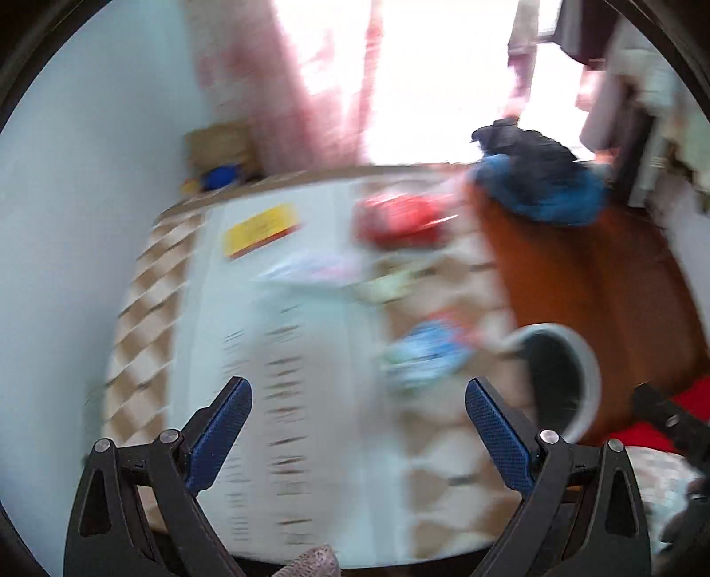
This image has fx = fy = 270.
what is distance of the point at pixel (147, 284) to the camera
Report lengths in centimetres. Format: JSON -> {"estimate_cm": 38}
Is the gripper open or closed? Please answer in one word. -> Open
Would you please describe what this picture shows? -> A blurry view of a room shows a table with a checkered covering, a large white sheet and several colourful items on it, with a curtained window, hanging clothes and a reddish-brown floor beyond.
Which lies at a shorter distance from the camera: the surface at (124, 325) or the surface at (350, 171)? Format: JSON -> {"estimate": "surface at (124, 325)"}
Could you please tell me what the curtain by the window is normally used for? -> A curtain is normally used to block light and give privacy at a window.
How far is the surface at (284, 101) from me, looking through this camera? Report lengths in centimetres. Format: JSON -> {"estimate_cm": 66}
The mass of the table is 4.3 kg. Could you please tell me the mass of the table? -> The mass of the table is 4.3 kg.
